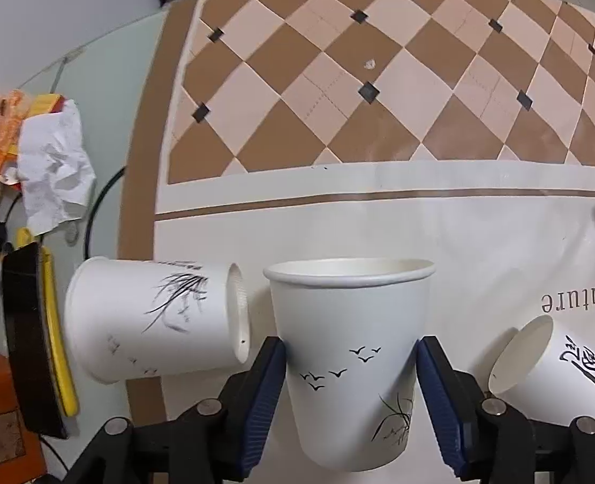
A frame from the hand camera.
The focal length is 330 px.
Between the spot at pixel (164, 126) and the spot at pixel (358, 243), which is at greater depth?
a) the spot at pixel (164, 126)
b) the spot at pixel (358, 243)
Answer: a
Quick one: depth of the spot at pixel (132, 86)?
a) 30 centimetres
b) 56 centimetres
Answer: a
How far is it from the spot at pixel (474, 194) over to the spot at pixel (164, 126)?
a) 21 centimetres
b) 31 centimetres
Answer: a
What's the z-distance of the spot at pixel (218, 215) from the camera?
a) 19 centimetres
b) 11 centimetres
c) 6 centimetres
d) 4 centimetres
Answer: a
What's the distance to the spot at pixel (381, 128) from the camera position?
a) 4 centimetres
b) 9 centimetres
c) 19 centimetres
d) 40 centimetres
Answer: c
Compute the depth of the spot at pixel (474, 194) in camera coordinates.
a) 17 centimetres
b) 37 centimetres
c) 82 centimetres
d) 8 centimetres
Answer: a
